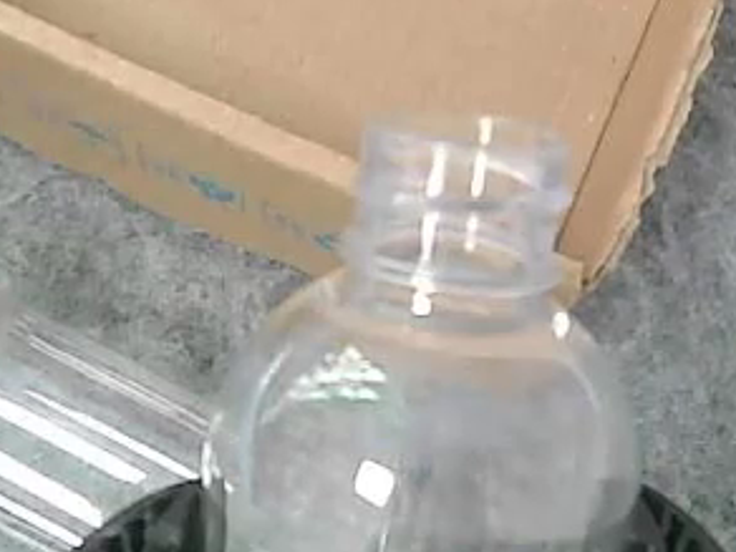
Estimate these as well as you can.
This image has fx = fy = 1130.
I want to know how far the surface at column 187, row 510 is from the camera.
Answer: about 129 mm
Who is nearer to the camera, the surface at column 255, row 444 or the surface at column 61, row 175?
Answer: the surface at column 255, row 444
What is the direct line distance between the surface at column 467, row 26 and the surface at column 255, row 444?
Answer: about 139 mm
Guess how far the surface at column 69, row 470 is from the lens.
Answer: about 220 mm
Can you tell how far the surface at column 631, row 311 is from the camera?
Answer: about 240 mm
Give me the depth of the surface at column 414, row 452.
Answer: about 131 mm
